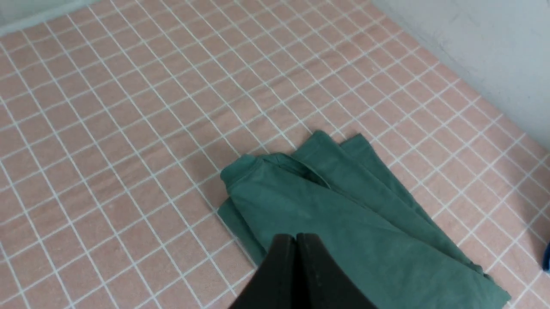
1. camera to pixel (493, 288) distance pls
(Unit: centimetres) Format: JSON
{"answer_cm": 48.0}
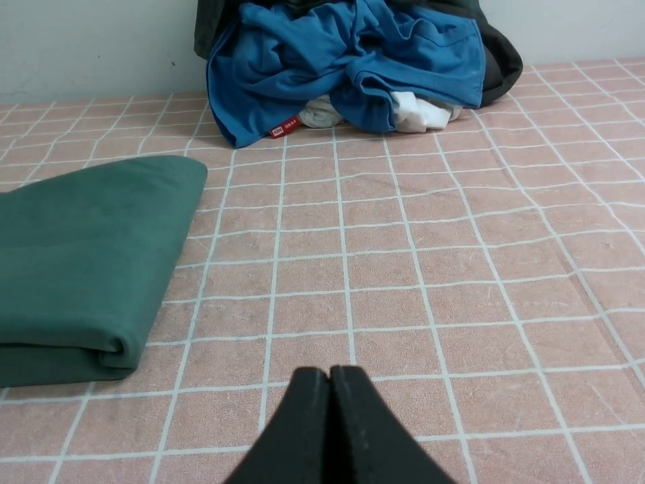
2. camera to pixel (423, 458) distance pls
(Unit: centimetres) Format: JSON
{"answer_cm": 8.1}
